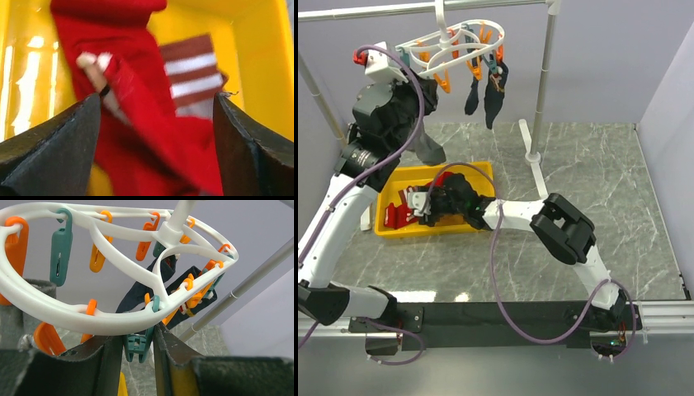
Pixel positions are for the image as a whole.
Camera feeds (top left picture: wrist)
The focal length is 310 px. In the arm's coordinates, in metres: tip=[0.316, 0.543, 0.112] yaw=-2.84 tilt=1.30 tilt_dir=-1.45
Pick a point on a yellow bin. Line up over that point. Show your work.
Yellow bin: pixel (262, 33)
Going straight down, the gripper lands at: (124, 113)
Offset right in the image: about 0.151 m
Offset up in the image: about 0.100 m
Image right, in the arm's axes = (cos(yaw), sin(yaw)) = (cos(-2.84), sin(-2.84)) = (-0.955, -0.297)
Image up, in the arm's axes = (-sin(yaw), cos(yaw)) = (0.297, -0.955)
Move = offset right * image right + offset up * image up = 0.151 * (-0.955, -0.297) + 0.100 * (0.297, -0.955) = (-0.115, -0.140) m
Goal = tip + move = (0.316, 0.543) + (-0.115, -0.140) = (0.201, 0.403) m
Length of the move = sqrt((-0.115)^2 + (-0.140)^2) = 0.181 m
Lined up before moving (within 0.02 m)? 0.181 >= 0.02, so no
